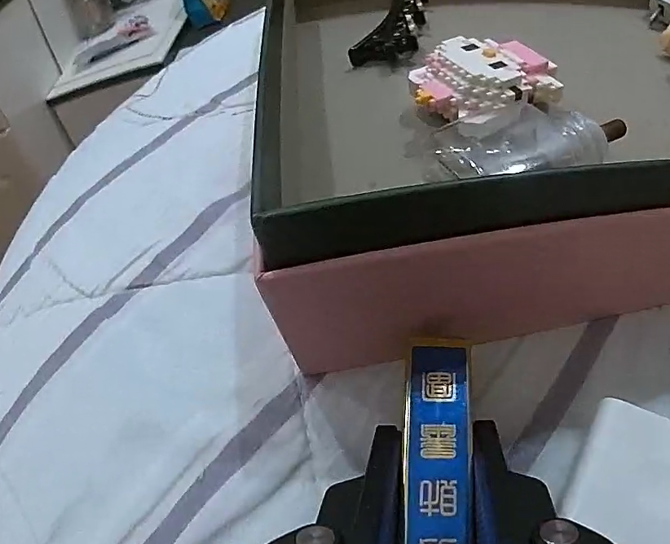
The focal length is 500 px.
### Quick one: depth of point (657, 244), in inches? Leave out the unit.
4.1

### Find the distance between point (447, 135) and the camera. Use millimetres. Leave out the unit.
158

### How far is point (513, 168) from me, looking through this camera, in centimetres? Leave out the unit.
14.1

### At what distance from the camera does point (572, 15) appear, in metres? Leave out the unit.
0.239

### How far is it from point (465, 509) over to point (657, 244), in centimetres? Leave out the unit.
7.8

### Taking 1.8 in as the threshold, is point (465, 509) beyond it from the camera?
Yes

